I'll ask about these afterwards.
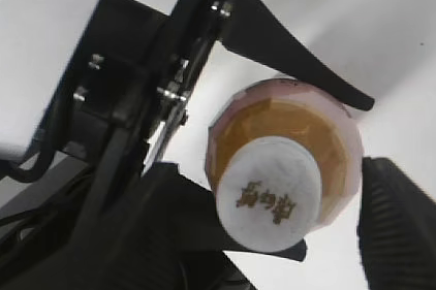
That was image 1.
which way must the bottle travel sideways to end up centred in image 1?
left
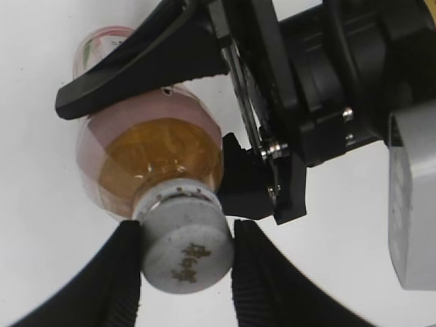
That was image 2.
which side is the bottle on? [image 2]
left
